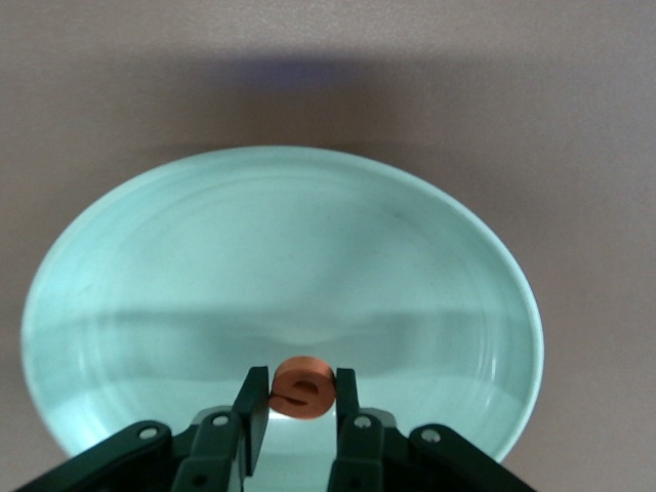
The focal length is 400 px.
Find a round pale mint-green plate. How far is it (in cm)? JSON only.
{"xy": [227, 261], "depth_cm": 15.5}
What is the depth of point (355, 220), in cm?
14.5
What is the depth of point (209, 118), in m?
0.136
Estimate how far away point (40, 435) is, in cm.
20.3
